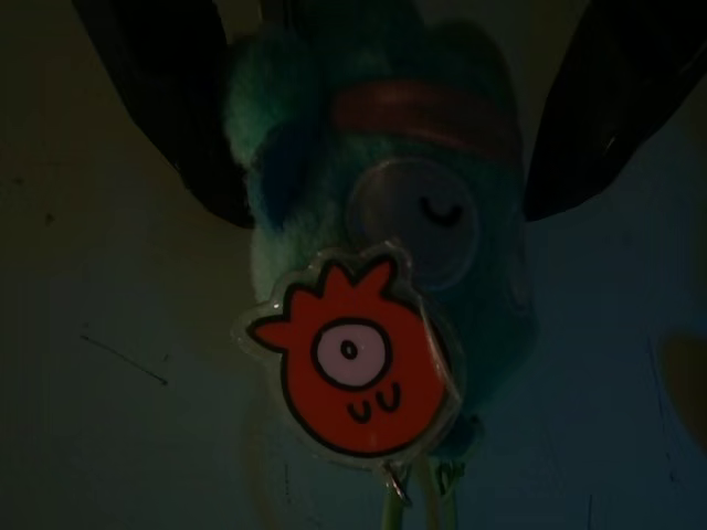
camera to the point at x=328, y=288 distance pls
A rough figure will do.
The point at x=328, y=288 sits about 3 inches away.

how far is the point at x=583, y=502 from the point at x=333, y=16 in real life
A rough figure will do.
Straight line: 5 inches.

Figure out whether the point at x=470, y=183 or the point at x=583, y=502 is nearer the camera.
Looks like the point at x=470, y=183.

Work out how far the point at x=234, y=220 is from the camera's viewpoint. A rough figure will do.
It's roughly 3 inches from the lens.

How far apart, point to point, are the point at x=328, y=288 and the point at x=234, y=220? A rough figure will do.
It comes to 1 inch.

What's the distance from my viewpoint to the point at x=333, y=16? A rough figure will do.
Roughly 3 inches from the viewpoint.

